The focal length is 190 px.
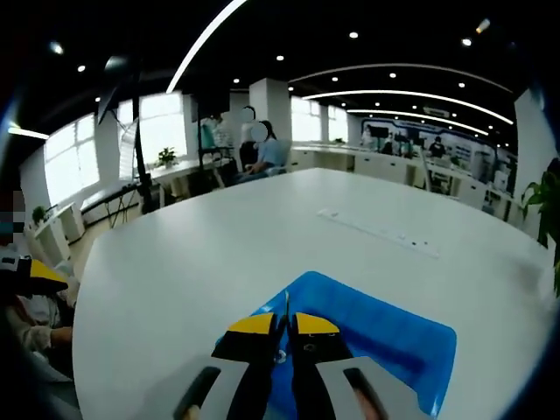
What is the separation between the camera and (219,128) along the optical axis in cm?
205.8

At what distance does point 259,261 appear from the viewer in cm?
28.9

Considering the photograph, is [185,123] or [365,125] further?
[365,125]

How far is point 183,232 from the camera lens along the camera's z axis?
0.390 meters

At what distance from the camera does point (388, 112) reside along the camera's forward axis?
4.348 metres

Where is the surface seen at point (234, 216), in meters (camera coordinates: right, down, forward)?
(-0.121, -0.017, 0.455)

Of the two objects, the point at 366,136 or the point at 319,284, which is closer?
the point at 319,284

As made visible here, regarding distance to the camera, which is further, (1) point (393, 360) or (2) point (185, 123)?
(2) point (185, 123)

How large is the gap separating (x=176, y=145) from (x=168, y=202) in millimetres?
2651

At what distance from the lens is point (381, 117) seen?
4.726 metres

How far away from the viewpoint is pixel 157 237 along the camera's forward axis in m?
0.370

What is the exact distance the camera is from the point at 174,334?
0.521 feet

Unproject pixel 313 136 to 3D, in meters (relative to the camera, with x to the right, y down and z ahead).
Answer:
(0.965, -2.676, 5.185)

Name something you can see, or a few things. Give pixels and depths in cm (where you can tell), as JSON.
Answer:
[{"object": "washer", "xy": [280, 357]}, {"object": "container", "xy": [384, 336], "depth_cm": 13.5}]

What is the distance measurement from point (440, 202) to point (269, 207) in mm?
640

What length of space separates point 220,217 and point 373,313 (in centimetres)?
40.8

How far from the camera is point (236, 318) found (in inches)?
7.45

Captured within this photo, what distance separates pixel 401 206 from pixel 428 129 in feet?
17.258
